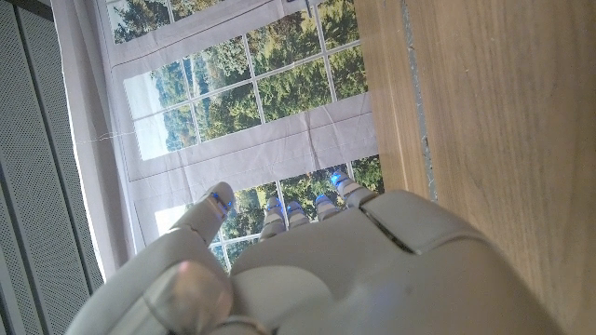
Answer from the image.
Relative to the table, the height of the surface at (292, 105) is 19.5 cm.
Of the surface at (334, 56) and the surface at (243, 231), the surface at (243, 231) is higher.
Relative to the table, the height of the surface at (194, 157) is 49.9 cm.
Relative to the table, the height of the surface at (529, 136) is 0.0 cm.
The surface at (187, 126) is 50.3 cm above the table.
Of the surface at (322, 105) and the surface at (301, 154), the surface at (322, 105) is lower.
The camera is 12.4 cm above the table.
